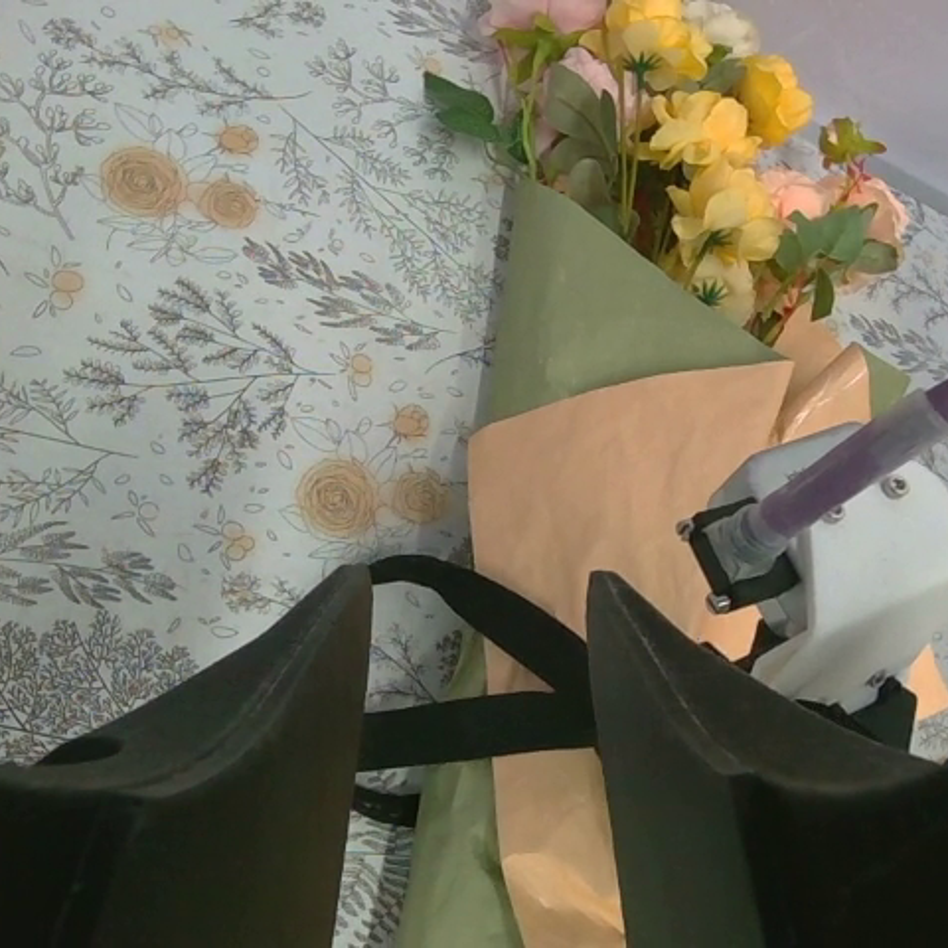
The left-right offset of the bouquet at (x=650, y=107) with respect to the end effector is 0.089 m to the right.
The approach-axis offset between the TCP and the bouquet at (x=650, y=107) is 0.389 m.
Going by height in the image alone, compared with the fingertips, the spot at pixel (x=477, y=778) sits lower.
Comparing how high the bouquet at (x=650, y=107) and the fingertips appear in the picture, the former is higher.
